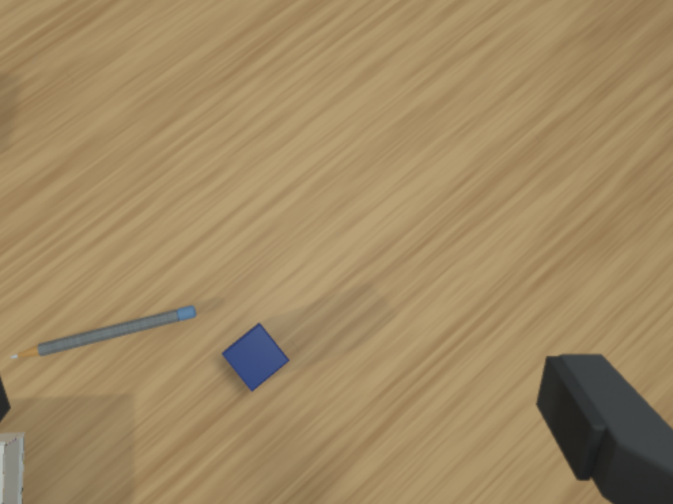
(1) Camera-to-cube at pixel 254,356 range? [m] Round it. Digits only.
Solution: 0.28
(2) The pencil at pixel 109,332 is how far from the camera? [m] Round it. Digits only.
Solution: 0.29
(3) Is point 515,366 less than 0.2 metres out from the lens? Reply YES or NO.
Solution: NO.
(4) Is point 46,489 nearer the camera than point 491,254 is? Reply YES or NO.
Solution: YES.
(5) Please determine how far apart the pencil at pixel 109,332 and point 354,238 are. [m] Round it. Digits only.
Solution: 0.15
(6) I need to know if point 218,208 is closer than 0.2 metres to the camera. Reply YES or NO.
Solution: NO.
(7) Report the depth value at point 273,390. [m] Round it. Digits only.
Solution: 0.31
